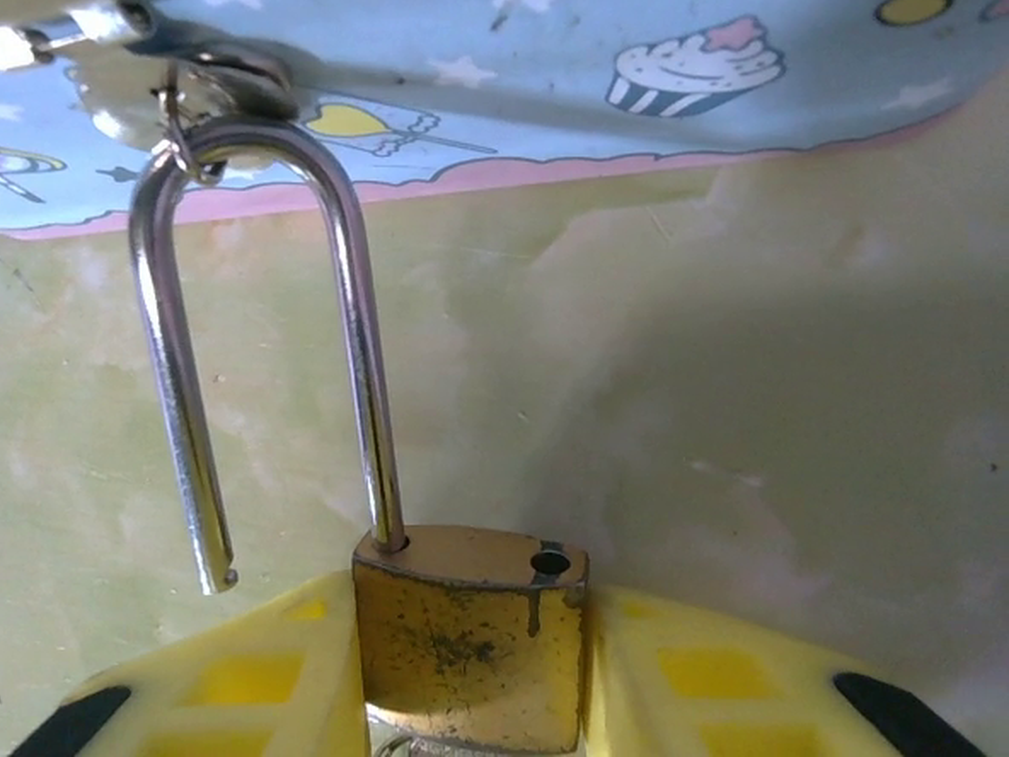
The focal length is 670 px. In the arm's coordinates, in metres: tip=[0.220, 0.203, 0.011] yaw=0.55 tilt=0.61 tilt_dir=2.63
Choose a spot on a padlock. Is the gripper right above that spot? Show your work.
Padlock: at (467, 657)
Where the gripper would land: (480, 608)
Gap right in the picture ≈ 0.003 m
Gap up in the picture ≈ -0.002 m
Picture right, in the arm's axes = (cos(yaw), sin(yaw)) = (cos(0.55), sin(0.55)) = (0.853, 0.523)
Picture up, in the arm's axes = (-sin(yaw), cos(yaw)) = (-0.523, 0.853)
Move = gap right × picture right + gap up × picture up = 0.003 × (0.853, 0.523) + (-0.002) × (-0.523, 0.853) = (0.004, 0.000) m
Target = tip + move = (0.220, 0.203) + (0.004, 0.000) = (0.224, 0.203) m
Length of the move = √(0.004² + 0.000²) = 0.004 m
Lined up (within 0.02 m)? 0.004 < 0.02, so yes
